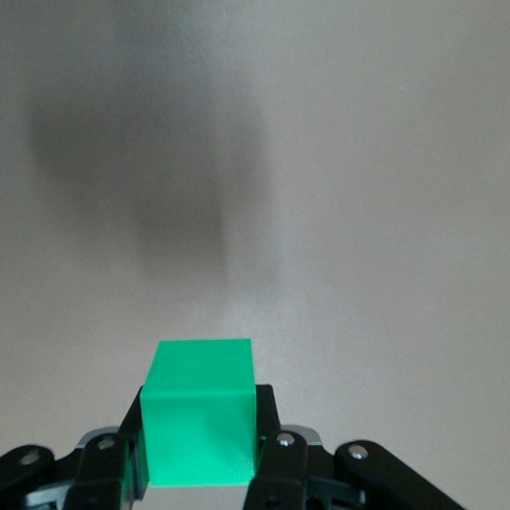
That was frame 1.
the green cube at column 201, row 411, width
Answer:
3.5 centimeters
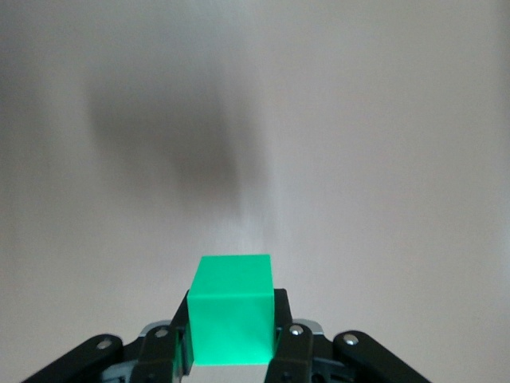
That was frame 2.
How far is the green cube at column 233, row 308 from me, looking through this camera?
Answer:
12.5 centimeters
